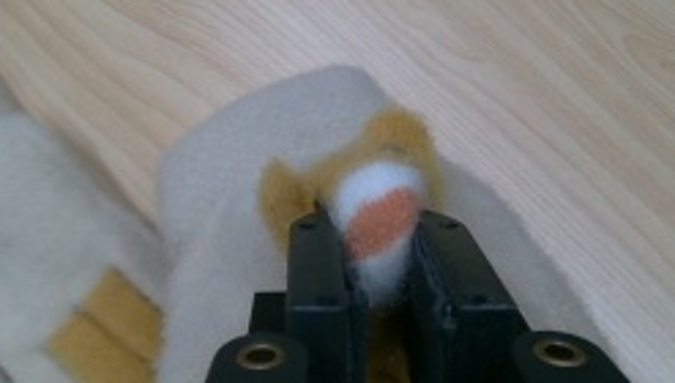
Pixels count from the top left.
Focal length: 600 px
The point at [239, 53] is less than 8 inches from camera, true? No.
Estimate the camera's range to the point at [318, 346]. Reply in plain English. Relative to the camera, the point at [318, 346] sits at a depth of 2.9 inches.
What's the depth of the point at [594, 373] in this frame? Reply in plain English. The image puts the point at [594, 373] at a depth of 2.5 inches.
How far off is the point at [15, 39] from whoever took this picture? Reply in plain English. The depth at the point at [15, 39] is 10.6 inches.
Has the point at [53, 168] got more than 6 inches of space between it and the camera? Yes.
